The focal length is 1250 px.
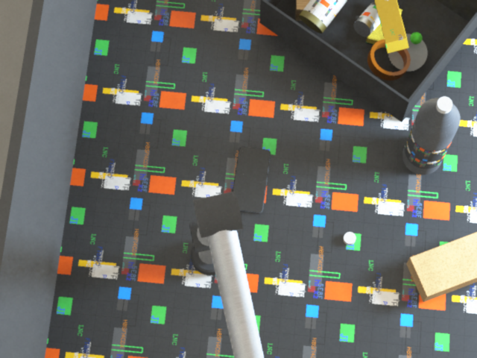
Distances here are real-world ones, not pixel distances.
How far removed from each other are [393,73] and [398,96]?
84 millimetres

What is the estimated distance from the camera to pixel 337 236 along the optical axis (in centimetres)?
270.1

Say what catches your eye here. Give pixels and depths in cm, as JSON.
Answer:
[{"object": "bottle", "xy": [367, 21], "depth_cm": 274.5}]

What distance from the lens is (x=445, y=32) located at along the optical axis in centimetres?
285.2

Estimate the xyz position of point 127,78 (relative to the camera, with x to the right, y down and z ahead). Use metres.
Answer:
(-0.252, -0.226, 2.816)

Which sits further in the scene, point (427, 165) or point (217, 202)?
point (427, 165)

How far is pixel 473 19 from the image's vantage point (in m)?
2.73

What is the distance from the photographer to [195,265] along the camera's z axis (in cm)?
264.7

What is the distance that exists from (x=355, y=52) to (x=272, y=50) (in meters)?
0.19

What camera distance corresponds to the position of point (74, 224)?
270.7cm

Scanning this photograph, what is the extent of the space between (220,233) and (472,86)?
106.0cm

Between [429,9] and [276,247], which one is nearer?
[276,247]

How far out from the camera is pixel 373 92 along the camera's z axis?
2750mm

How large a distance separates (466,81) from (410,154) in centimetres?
26.0

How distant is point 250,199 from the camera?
2.72 metres

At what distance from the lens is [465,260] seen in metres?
2.63

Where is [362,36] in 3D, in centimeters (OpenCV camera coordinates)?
(28.3, -32.4, 284.7)

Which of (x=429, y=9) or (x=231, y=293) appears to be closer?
(x=231, y=293)
